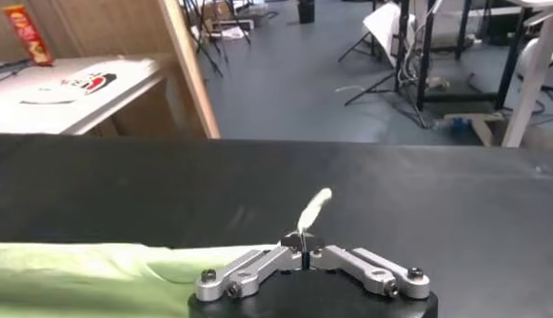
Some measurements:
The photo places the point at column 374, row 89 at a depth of 2.49 m.
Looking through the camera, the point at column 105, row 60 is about 1.15 m away.
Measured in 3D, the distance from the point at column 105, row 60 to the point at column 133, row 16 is 0.31 m.
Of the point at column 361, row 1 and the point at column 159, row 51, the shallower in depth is the point at column 159, row 51.
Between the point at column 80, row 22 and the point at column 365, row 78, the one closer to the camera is the point at column 80, row 22.
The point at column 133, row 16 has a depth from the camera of 1.34 m.
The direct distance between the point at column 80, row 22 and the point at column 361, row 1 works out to 5.26 m.
